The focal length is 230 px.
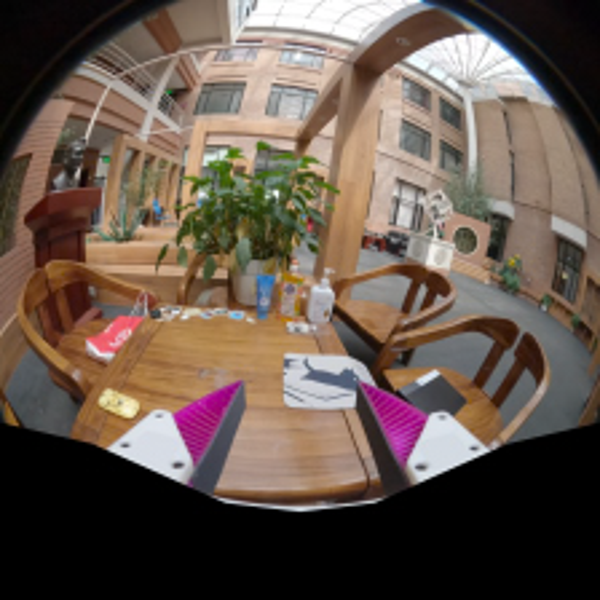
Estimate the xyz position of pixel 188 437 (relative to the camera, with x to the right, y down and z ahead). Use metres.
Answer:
(-0.049, 0.062, 0.081)

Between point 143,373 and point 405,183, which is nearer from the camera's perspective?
point 143,373

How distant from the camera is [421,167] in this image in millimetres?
6781

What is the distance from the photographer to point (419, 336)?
88.5 centimetres

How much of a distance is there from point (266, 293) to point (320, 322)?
0.730ft

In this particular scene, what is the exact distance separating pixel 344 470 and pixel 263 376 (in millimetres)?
303

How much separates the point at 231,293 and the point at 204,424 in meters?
1.41

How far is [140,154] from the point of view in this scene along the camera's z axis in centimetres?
406.3

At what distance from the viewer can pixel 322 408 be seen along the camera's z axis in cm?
47.6

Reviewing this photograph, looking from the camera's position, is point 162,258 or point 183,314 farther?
point 162,258

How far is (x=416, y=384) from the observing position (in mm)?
800

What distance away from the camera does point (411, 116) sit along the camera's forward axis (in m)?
5.86

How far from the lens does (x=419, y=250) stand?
5231 millimetres

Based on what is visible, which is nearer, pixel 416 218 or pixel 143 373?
pixel 143 373

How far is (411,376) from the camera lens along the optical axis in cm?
86.7

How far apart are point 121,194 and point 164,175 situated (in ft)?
5.76

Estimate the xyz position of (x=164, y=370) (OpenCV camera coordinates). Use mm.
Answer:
(-335, 177, 488)

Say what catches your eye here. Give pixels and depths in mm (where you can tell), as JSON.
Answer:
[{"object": "curved wooden chair", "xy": [65, 301]}, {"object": "leafy green potted plant", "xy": [255, 202], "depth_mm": 1236}, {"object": "round wooden desk", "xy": [229, 362], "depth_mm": 576}, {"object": "pale sheet", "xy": [322, 381], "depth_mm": 560}]
